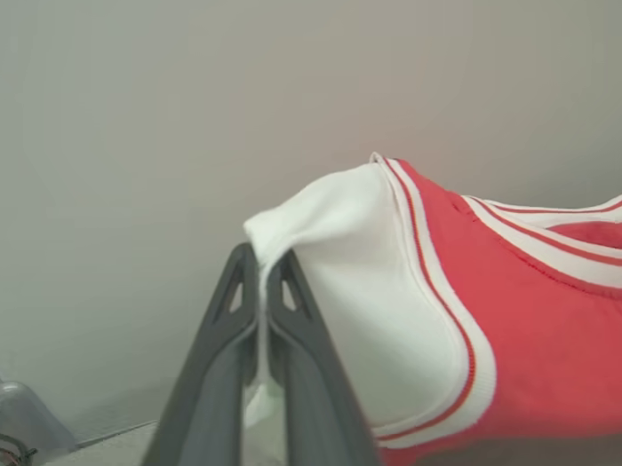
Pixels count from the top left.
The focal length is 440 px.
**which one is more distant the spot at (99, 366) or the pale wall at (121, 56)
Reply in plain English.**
Looks like the spot at (99, 366).

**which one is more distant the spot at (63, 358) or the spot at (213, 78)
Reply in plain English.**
Looks like the spot at (63, 358).

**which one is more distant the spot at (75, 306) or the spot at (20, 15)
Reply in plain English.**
Looks like the spot at (75, 306).

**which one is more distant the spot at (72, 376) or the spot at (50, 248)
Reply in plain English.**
Looks like the spot at (72, 376).

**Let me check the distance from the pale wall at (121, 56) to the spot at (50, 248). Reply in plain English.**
Around 20.7 cm, point to point.

